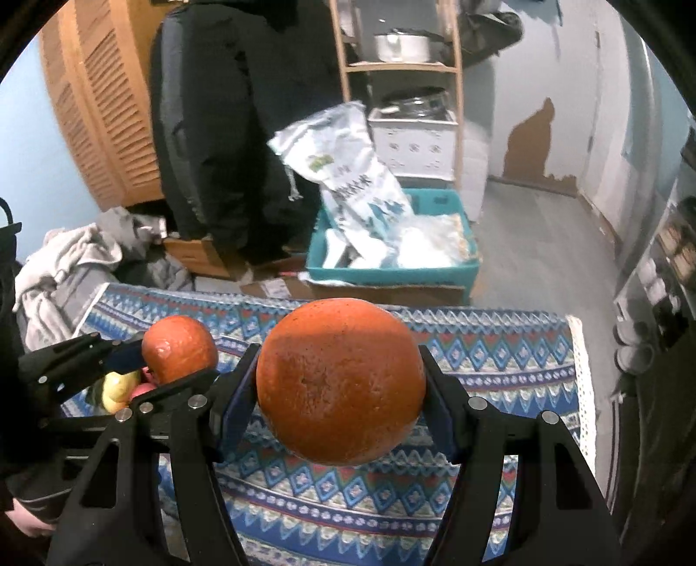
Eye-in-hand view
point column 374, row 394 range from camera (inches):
2.9
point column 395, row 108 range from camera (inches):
24.9
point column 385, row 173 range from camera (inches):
23.5
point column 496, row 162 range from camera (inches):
48.8
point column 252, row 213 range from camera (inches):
26.7
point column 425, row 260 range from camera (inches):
20.4
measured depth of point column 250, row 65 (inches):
16.5
